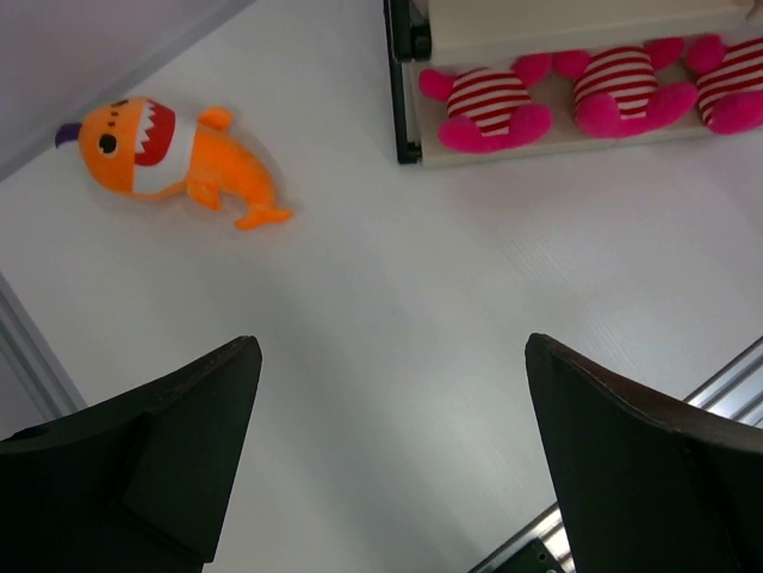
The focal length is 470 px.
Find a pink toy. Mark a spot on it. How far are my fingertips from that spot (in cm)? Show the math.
Where the fingertips would meet: pixel (390, 347), depth ≈ 14.9 cm
Pink toy: pixel (494, 116), depth ≈ 47.4 cm
Forward = object depth − fingertip depth = 47.4 − 14.9 = 32.5 cm
Right of the fingertips ≈ 10.8 cm
Down from the fingertips ≈ -19.3 cm
Distance = √(forward² + right² + down²) = √(32.5² + 10.8² + (-19.3)²) = 39.3 cm
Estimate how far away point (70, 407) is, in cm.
54.8
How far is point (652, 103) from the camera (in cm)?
46.9
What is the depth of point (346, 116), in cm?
57.0
